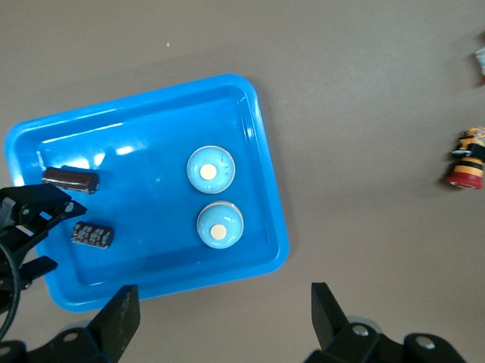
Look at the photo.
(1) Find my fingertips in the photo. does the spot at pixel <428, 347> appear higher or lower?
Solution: lower
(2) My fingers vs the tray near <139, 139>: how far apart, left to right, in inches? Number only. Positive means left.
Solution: 5.1
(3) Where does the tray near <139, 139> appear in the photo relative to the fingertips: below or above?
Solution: above
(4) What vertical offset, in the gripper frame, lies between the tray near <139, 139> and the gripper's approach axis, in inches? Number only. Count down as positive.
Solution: -3.6
